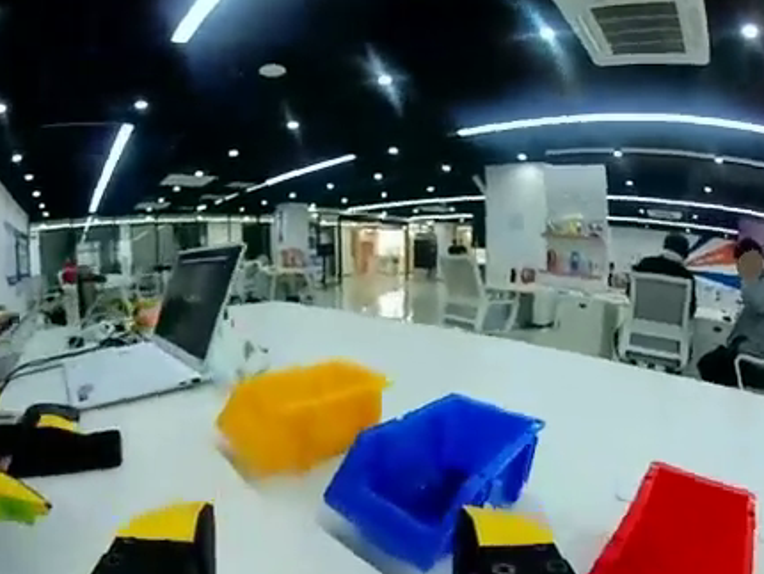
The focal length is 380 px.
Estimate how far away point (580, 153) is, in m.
3.677
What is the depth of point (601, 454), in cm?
36.4
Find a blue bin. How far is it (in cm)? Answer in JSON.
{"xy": [457, 454], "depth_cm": 35.3}
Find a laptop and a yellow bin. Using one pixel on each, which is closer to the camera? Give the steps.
Laptop: at (125, 374), depth ≈ 63.8 cm
Yellow bin: at (295, 418), depth ≈ 36.0 cm
Depths: 36.0 < 63.8
Answer: yellow bin
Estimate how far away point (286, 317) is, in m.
1.327
